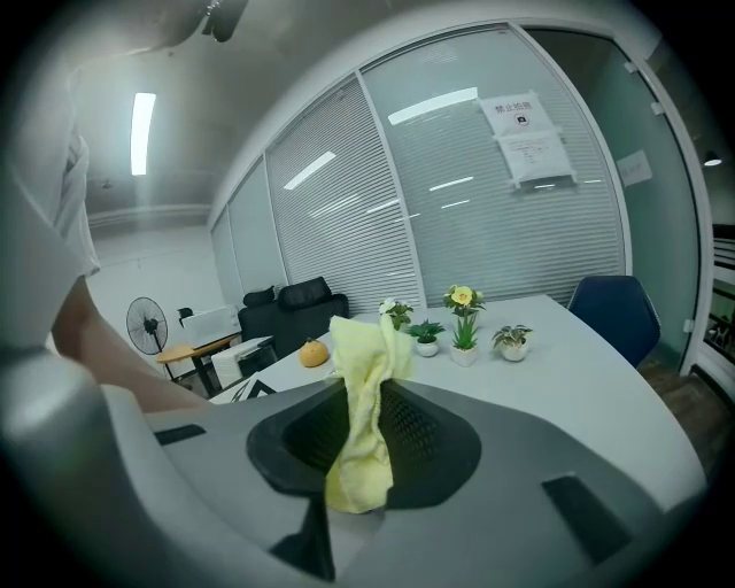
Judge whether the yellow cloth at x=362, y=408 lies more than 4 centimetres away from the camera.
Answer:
Yes.
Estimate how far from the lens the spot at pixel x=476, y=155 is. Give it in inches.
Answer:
23.8 inches.
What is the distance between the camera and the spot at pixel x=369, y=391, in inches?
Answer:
3.8 inches.
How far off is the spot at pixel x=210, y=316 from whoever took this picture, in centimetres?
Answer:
116.0 centimetres.
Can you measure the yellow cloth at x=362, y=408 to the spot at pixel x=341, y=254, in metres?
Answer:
1.067 metres.
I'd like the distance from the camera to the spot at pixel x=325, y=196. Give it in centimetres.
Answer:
107.3 centimetres.
